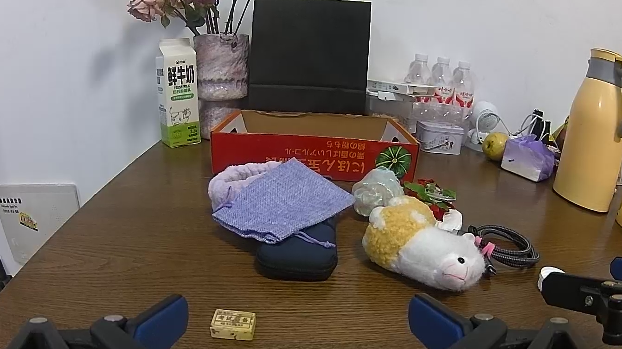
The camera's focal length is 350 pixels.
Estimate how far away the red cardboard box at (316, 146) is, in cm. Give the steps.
Actual span ~ 32.2 cm
Opposite edges: (211, 140), (418, 152)
Span in the image = sqrt((418 - 211)**2 + (152 - 140)**2) = 207 px
Depth = focal length * actual span / span in the image = 350 * 32.2 / 207 = 54.4 cm
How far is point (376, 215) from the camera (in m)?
0.315
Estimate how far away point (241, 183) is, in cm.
38.3
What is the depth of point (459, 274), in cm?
26.1
